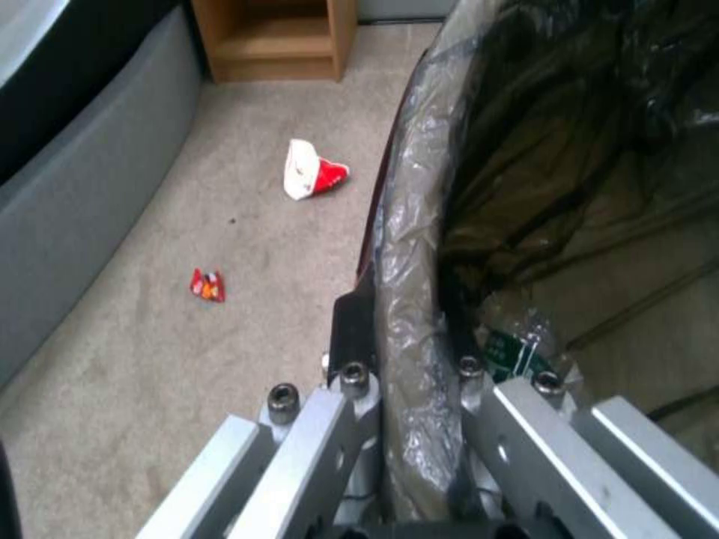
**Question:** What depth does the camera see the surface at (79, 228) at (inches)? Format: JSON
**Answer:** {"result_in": 27.3}

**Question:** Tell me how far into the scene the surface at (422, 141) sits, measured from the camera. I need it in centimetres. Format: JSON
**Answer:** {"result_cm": 11.4}

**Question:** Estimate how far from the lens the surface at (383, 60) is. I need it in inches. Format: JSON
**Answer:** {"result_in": 47.3}

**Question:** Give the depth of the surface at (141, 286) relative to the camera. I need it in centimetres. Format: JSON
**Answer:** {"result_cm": 74.4}

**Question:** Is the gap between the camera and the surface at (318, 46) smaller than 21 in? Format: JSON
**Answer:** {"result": false}

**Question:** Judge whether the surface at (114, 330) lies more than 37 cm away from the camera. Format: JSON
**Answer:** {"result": true}

